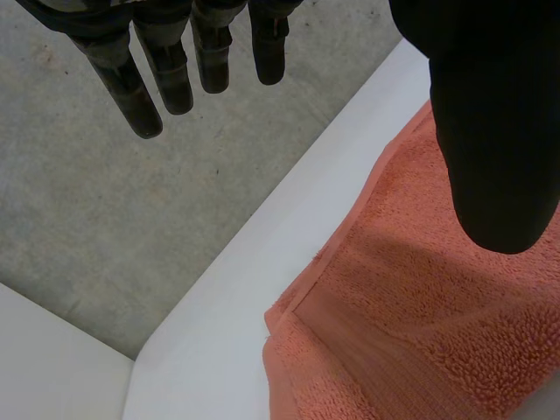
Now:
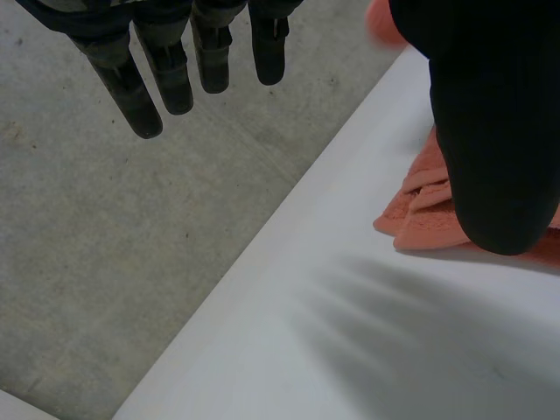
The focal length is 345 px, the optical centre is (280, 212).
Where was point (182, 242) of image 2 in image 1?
[212, 178]
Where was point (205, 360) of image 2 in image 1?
[237, 287]
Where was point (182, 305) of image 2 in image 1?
[211, 241]
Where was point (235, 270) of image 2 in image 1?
[265, 208]
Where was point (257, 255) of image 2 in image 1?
[289, 192]
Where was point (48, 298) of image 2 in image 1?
[84, 227]
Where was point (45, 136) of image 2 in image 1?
[77, 62]
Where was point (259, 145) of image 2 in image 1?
[292, 81]
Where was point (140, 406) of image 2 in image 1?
[173, 331]
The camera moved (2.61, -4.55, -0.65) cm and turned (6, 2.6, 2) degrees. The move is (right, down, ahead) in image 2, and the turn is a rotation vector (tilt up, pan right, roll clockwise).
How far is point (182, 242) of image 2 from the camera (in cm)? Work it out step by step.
Match in image 1: (212, 178)
Lens distortion: small
Corrected for the turn = (212, 178) rotated by (-6, -2.6, -2) degrees = (195, 217)
Shift in y = 217 - 242 = -25 px
Pixels from centre = 217 - 212 = 5 px
Depth = (focal length · move down - pixels from centre · move ahead) / shift = (345 · (-4.55) - 5 · (-0.65)) / (-25) = (-1569.75 - (-3.25)) / (-25) = -1566.5 / (-25) = 62.7 cm
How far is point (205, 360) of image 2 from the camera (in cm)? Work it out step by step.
Match in image 1: (237, 287)
Lens distortion: small
Corrected for the turn = (237, 287) rotated by (-6, -2.6, -2) degrees = (223, 328)
Shift in y = 328 - 360 = -32 px
Pixels from centre = 328 - 212 = 116 px
Depth = (focal length · move down - pixels from centre · move ahead) / shift = (345 · (-4.55) - 116 · (-0.65)) / (-32) = (-1569.75 - (-75.4)) / (-32) = -1494.35 / (-32) = 46.7 cm
